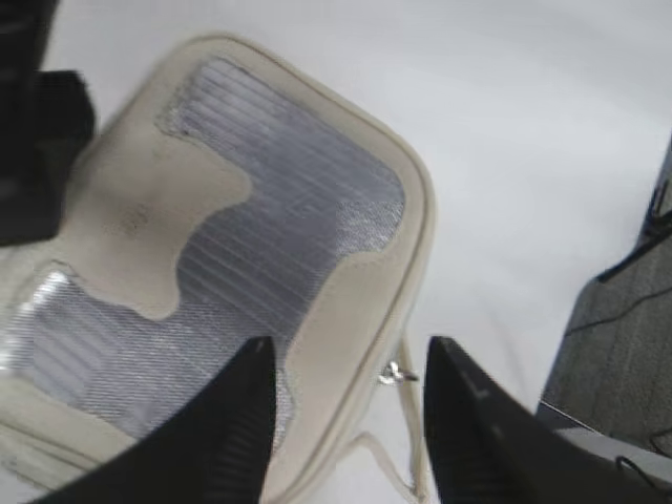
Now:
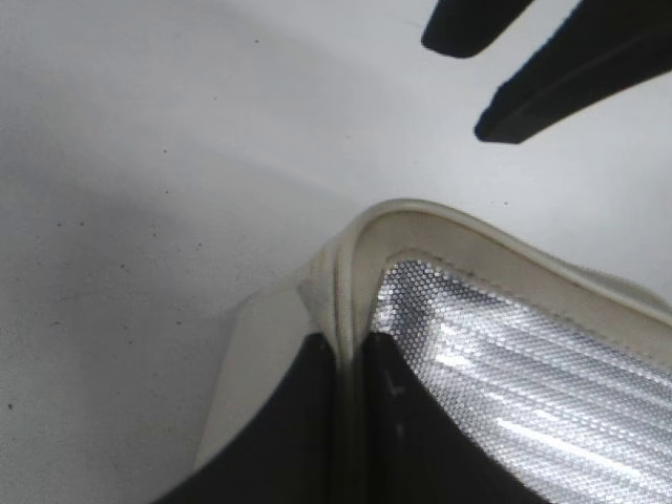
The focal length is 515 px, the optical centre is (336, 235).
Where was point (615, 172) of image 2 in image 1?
[535, 177]
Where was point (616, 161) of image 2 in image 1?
[538, 169]
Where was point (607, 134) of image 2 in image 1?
[533, 150]
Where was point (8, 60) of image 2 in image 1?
[127, 66]
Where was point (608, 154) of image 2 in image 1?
[531, 163]
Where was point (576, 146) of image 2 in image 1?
[501, 154]
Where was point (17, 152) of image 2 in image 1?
[116, 110]
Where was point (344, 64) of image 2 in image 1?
[325, 85]
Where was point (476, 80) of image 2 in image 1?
[423, 102]
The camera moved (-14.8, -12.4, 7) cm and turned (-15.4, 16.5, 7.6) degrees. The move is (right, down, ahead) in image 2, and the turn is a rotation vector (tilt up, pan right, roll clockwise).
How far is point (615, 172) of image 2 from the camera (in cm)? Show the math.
Match in image 1: (535, 177)
Lens distortion: small
Corrected for the turn = (535, 177) rotated by (15.4, -16.5, -7.6) degrees = (367, 20)
Disparity in x = 367 - 615 = -248 px
Pixels from centre = 367 - 336 = 31 px
Depth = (focal length * move right - pixels from centre * move ahead) / disparity = (515 * (-14.8) - 31 * 7) / (-248) = (-7622 - 217) / (-248) = -7839 / (-248) = 31.6 cm
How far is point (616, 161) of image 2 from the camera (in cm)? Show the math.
Match in image 1: (538, 169)
Lens distortion: small
Corrected for the turn = (538, 169) rotated by (15.4, -16.5, -7.6) degrees = (369, 11)
Disparity in x = 369 - 616 = -247 px
Pixels from centre = 369 - 336 = 33 px
Depth = (focal length * move right - pixels from centre * move ahead) / disparity = (515 * (-14.8) - 33 * 7) / (-247) = (-7622 - 231) / (-247) = -7853 / (-247) = 31.8 cm
